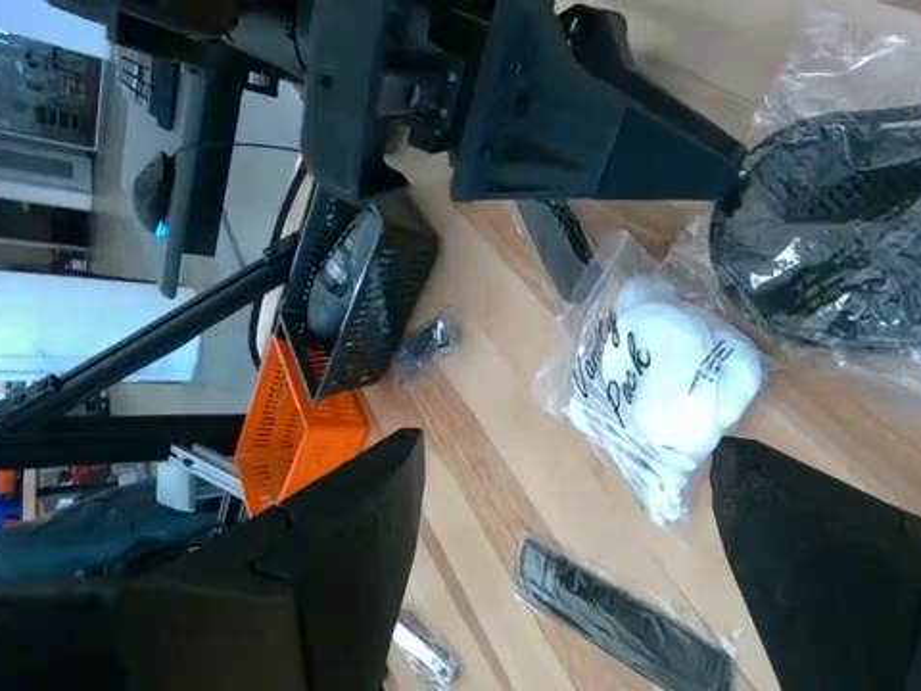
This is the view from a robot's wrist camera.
What is the depth gap between the gripper fingertips and the orange tray at pixel <302, 459>, along the approach direction only? Reply in plain English.
To be level with the orange tray at pixel <302, 459>, the gripper must still advance 307 mm.
Please state the horizontal and vertical adjustment that aligns the gripper's axis with the orange tray at pixel <302, 459>. Reply in plain English.
Before approaching the orange tray at pixel <302, 459>, the arm must first move 165 mm to the left and 185 mm down.
